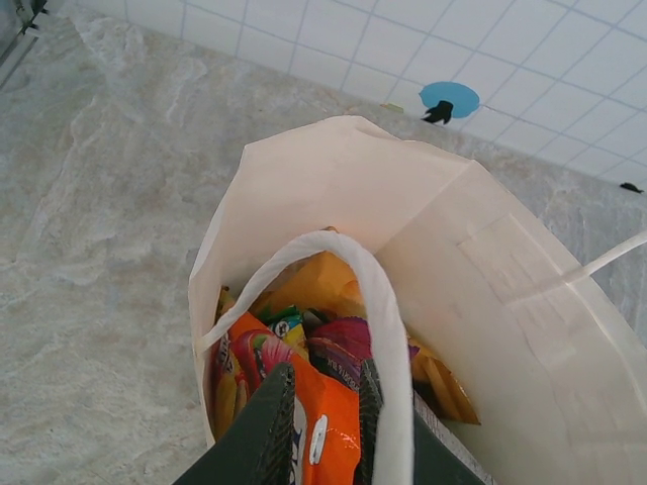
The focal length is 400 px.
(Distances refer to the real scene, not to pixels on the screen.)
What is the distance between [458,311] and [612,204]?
0.56m

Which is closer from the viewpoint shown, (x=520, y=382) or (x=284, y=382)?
(x=284, y=382)

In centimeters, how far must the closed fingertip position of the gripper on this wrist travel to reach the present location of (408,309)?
19.1

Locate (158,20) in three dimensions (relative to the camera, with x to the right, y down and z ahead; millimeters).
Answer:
(-215, -293, 513)

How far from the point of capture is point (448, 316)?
0.809ft

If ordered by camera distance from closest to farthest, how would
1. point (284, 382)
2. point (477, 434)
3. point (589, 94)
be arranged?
1. point (284, 382)
2. point (477, 434)
3. point (589, 94)

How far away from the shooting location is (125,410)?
0.32m

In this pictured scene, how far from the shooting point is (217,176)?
0.44 m

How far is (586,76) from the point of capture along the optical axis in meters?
0.52

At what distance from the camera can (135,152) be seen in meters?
0.43

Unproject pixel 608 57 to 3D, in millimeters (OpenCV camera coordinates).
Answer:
(358, -235, 491)

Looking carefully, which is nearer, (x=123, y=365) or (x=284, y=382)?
(x=284, y=382)

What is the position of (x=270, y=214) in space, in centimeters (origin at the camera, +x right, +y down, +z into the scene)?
(-2.8, -1.6, 21.4)

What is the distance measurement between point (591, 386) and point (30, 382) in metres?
0.38

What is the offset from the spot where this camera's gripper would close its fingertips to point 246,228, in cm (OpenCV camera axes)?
(-4.2, -4.1, 11.7)

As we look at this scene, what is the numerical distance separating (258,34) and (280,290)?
1.270 ft

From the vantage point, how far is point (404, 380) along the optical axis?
76 millimetres

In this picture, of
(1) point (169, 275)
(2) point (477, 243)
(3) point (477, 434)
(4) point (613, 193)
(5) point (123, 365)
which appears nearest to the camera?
(2) point (477, 243)

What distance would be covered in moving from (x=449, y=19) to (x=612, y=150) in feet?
1.19

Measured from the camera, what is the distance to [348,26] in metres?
0.49

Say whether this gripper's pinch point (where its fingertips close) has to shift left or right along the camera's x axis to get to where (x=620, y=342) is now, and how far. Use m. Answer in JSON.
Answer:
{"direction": "right", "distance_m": 0.124}

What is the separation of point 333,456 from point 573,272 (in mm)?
132

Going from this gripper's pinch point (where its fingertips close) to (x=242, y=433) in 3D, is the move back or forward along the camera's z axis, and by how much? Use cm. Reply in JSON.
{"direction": "back", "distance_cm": 3.3}

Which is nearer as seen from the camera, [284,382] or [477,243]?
[284,382]

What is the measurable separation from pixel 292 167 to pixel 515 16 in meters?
0.43

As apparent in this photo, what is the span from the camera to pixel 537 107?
57.0 cm

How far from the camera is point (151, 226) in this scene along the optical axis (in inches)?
15.60
